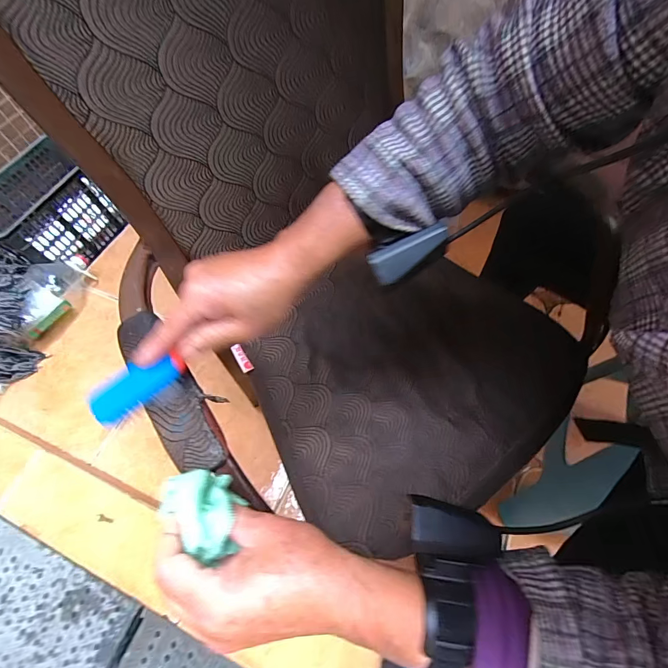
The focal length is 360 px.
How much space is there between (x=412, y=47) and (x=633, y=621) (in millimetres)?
894

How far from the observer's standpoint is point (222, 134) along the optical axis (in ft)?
1.30

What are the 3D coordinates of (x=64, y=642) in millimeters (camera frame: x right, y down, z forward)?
(-499, 572, 686)

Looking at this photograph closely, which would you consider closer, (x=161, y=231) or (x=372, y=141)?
(x=372, y=141)

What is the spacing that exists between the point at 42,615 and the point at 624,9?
3.674ft

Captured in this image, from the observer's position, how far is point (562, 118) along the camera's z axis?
22.3 cm

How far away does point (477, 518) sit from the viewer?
0.26 metres

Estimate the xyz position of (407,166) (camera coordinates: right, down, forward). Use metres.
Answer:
(0.055, -0.124, 0.265)

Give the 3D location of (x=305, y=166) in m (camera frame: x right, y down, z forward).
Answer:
(-0.036, -0.218, 0.467)

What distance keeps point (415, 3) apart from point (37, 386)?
4.171 ft

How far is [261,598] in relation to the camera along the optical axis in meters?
0.22

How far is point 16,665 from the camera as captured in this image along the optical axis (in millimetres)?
677

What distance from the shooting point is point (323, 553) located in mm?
235

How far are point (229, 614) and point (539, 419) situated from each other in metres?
0.43

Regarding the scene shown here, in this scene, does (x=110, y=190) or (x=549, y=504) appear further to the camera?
(x=549, y=504)

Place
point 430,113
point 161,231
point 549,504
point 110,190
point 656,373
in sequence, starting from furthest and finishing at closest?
point 549,504 > point 161,231 > point 110,190 > point 430,113 > point 656,373

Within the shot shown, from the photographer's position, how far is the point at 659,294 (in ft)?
0.76

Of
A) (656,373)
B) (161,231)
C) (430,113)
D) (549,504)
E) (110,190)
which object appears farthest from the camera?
(549,504)

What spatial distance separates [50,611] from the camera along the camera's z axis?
27.91 inches

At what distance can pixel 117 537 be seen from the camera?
0.75 m

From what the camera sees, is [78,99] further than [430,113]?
Yes

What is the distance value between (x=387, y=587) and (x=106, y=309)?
3.757 ft

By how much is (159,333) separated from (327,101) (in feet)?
1.09
